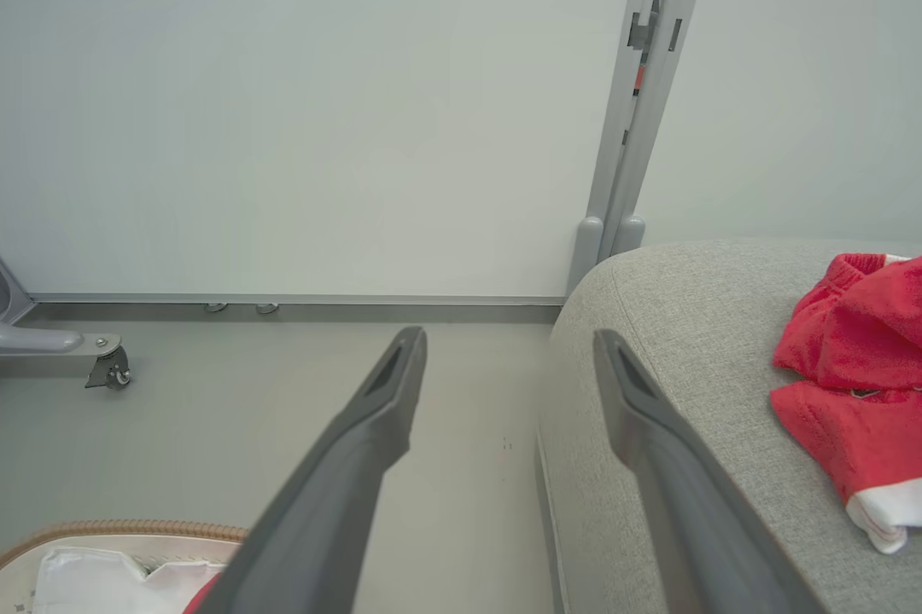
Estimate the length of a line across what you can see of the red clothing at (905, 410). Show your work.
Real size ≈ 12.8 cm
Endpoints: (905, 257), (905, 543)
Size in pixels = 543 - 257 = 286 px
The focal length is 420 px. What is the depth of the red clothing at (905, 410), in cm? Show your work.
Distance from the camera = focal length * real size / size in pixels = 420 * 12.8 / 286 = 18.8 cm
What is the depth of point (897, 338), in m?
0.19
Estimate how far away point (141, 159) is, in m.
0.56
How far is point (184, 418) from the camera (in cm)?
60.6
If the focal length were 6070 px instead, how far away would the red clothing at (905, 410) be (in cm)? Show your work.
Distance from the camera = focal length * real size / size in pixels = 6070 * 12.8 / 286 = 271.7 cm
